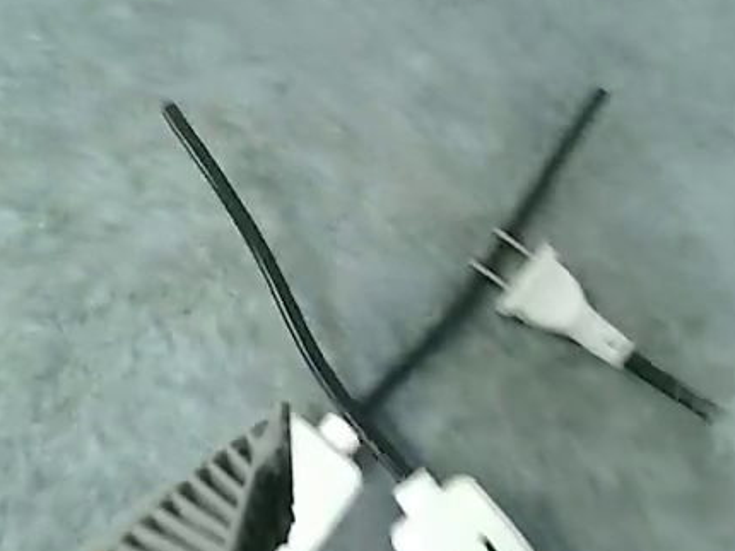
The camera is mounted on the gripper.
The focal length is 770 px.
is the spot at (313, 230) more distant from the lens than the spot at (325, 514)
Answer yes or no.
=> yes
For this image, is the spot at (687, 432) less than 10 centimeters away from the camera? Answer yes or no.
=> no
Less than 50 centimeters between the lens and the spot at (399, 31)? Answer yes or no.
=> yes
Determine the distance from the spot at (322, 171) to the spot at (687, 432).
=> around 13.6 centimeters
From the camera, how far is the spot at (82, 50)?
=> around 26.5 centimeters
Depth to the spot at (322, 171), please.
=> around 25.0 centimeters
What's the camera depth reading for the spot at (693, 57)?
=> around 25.9 centimeters
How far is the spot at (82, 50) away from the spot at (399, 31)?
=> around 10.7 centimeters
